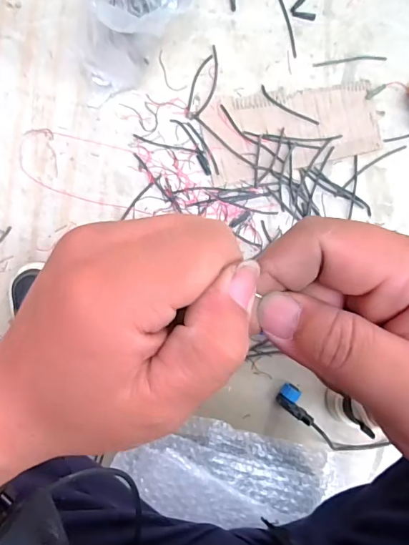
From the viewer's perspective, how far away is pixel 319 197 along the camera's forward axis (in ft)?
2.376

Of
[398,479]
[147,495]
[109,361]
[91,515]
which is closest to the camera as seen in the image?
[109,361]

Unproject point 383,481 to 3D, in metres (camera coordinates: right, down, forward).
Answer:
(0.166, 0.193, 0.387)

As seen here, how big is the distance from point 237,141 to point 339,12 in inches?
11.24

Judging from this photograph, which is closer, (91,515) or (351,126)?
(91,515)

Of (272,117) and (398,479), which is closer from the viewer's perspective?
(398,479)

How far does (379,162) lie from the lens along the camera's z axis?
0.723 metres

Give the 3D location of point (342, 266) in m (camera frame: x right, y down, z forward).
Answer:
(0.045, -0.002, 0.136)

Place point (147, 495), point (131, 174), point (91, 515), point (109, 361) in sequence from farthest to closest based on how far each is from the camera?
point (131, 174) > point (147, 495) > point (91, 515) > point (109, 361)

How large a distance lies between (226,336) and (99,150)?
645mm

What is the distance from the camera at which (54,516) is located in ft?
0.637

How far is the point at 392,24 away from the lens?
2.386ft

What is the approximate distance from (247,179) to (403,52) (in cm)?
35.2

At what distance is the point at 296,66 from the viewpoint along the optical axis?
0.718m

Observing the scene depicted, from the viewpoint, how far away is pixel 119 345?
120 mm

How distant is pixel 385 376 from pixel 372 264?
34mm

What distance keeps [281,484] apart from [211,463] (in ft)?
0.294

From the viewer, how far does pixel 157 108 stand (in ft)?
2.309

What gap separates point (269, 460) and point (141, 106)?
575 mm

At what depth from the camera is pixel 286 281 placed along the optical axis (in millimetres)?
145

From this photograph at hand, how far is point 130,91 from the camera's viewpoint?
700 millimetres

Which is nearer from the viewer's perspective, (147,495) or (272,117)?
(147,495)

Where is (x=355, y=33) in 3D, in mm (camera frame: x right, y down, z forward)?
(259, -410, 720)
